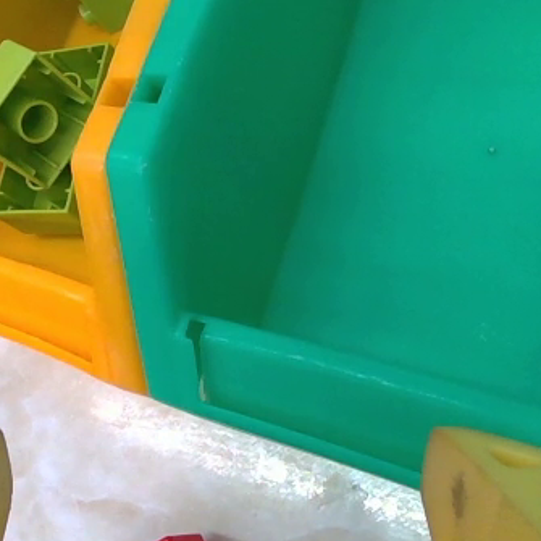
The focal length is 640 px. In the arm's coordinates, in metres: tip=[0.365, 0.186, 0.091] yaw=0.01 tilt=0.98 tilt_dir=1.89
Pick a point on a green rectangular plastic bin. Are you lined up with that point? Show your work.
Green rectangular plastic bin: pixel (343, 383)
Spot straight below the gripper: (349, 489)
Error right in the image ~ 0.011 m
Error up in the image ~ 0.017 m
Image right, in the arm's axes = (cos(yaw), sin(yaw)) = (cos(0.01), sin(0.01)) = (1.000, 0.010)
Image up, in the arm's axes = (-sin(yaw), cos(yaw)) = (-0.010, 1.000)
Move = error right * image right + error up * image up = 0.011 * (1.000, 0.010) + 0.017 * (-0.010, 1.000) = (0.011, 0.017) m
Target = tip + move = (0.365, 0.186) + (0.011, 0.017) = (0.376, 0.203) m
Distance to move = sqrt(0.011**2 + 0.017**2) = 0.02025 m
Lined up (within 0.02 m)? 0.02025 >= 0.02, so no
